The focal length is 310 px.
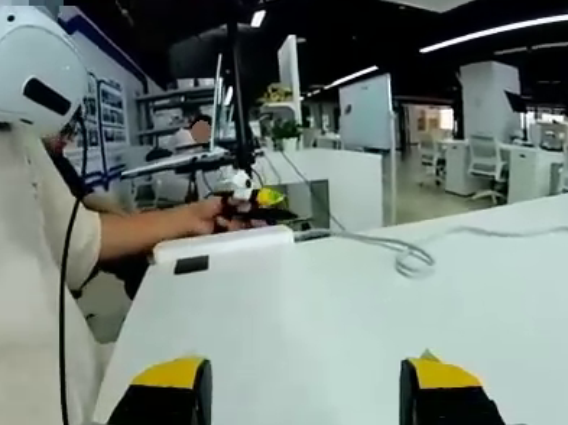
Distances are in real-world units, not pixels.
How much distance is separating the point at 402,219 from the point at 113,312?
2.778m

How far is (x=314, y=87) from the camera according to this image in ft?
17.137

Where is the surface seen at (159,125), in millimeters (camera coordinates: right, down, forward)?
(-2244, -1575, 5011)

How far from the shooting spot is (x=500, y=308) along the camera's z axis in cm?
23.2

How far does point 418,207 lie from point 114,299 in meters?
3.261

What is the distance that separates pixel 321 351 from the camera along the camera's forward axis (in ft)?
0.731

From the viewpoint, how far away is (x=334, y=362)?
0.686 feet

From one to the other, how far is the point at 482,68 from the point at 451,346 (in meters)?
6.202

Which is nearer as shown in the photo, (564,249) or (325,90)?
(564,249)

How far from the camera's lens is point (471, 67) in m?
4.532

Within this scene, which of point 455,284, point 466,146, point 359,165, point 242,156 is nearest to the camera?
point 455,284

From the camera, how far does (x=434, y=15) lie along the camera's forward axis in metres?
3.288

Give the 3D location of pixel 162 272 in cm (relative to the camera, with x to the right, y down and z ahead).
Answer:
(-17.2, 8.3, 40.0)

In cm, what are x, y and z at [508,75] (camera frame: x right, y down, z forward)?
(419.4, -268.9, 421.6)

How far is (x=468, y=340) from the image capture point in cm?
20.2

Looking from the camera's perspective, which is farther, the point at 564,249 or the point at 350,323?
the point at 564,249

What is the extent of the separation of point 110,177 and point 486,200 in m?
4.667

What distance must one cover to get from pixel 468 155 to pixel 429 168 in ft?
3.473

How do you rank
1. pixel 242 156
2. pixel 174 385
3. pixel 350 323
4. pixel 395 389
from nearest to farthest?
pixel 174 385 → pixel 395 389 → pixel 350 323 → pixel 242 156

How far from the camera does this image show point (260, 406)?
0.171 m

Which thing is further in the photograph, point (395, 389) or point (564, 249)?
point (564, 249)

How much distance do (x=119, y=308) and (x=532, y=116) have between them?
6593 millimetres

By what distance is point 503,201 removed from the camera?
3133 mm
